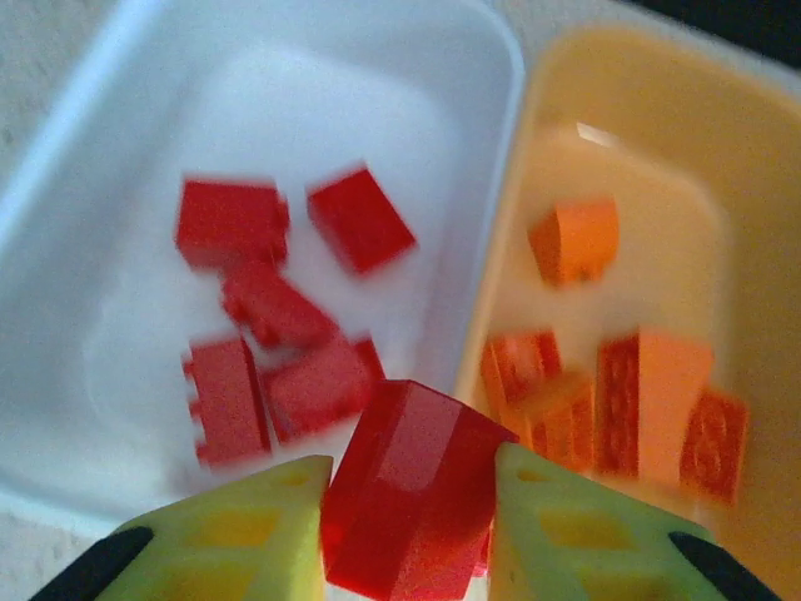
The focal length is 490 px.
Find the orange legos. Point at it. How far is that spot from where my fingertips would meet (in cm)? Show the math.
Where the fingertips would meet: at (407, 478), depth ~ 9.3 cm
Orange legos: at (576, 238), depth ~ 22.6 cm
Ahead = object depth - fingertip depth = 22.6 - 9.3 = 13.3 cm
Right of the fingertips ~ 8.1 cm
Down from the fingertips ~ -6.3 cm
Straight-line distance = sqrt(ahead**2 + right**2 + down**2) = sqrt(13.3**2 + 8.1**2 + (-6.3)**2) = 16.8 cm
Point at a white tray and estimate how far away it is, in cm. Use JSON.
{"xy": [376, 100], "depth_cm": 25.8}
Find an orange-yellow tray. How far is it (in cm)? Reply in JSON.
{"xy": [651, 113], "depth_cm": 24.3}
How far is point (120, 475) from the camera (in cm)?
19.5
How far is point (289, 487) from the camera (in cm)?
7.5
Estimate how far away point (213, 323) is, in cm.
21.5
